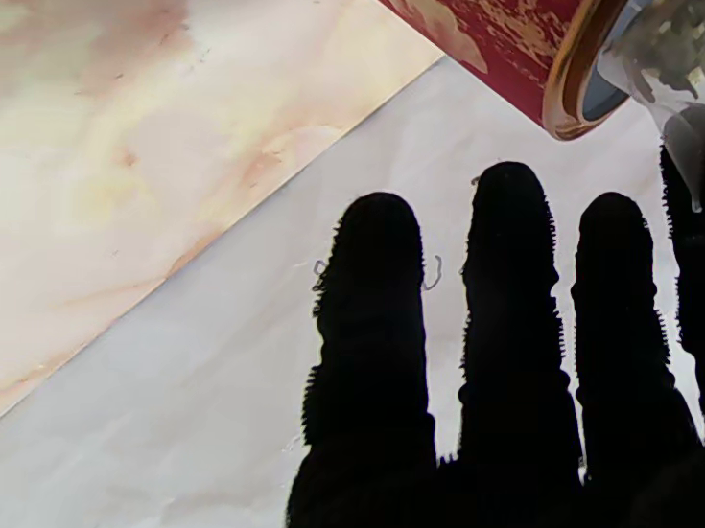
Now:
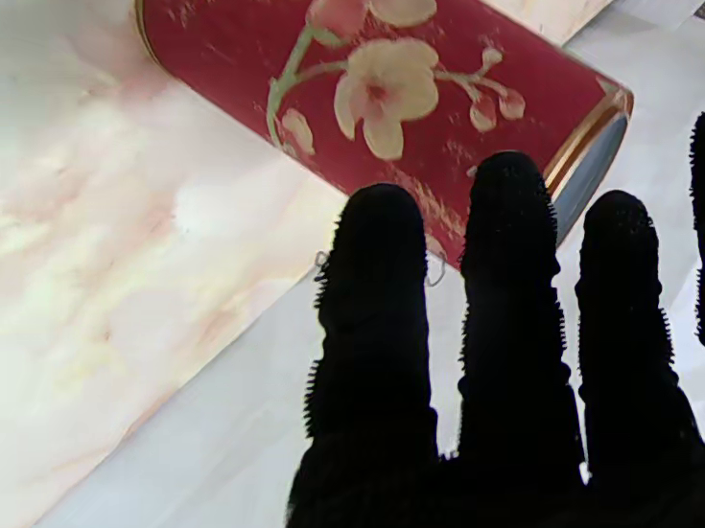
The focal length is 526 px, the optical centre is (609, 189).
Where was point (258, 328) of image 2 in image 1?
[302, 179]
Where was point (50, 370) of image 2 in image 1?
[69, 189]
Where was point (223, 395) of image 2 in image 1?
[265, 242]
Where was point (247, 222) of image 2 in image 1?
[279, 52]
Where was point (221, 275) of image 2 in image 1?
[254, 112]
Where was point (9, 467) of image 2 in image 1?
[43, 287]
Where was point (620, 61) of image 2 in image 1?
out of view
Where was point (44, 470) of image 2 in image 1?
[86, 296]
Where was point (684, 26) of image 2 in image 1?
out of view
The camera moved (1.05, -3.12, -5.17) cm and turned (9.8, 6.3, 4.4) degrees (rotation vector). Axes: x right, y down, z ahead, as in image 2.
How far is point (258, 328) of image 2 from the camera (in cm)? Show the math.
In image 1: (302, 179)
Lens distortion: small
With the camera's turn undone = (302, 179) rotated by (-9.8, -6.3, -4.4) degrees = (217, 301)
Parallax in x = 217 - 258 = -41 px
Pixels from centre = 217 - 609 = -392 px
Depth = (focal length * move right - pixels from centre * move ahead) / parallax = (526 * 1.05 - (-392) * (-5.17)) / (-41) = (552.3 - 2026.64) / (-41) = -1474.34 / (-41) = 36.0 cm
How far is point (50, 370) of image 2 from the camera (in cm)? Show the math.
In image 1: (69, 189)
Lens distortion: too large to triangulate
Depth: about 24.2 cm
